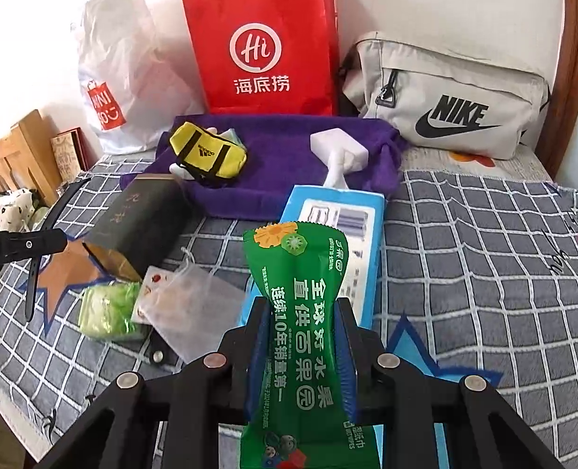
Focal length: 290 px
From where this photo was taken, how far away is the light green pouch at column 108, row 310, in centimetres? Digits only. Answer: 23.9
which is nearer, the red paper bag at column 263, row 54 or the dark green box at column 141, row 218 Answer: dark green box
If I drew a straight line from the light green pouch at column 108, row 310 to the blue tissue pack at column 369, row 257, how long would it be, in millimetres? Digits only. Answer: 248
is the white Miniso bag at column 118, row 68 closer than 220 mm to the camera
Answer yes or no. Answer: No
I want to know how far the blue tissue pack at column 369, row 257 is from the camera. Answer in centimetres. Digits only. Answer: 21.5
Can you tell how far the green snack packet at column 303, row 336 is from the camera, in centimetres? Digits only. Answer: 11.2
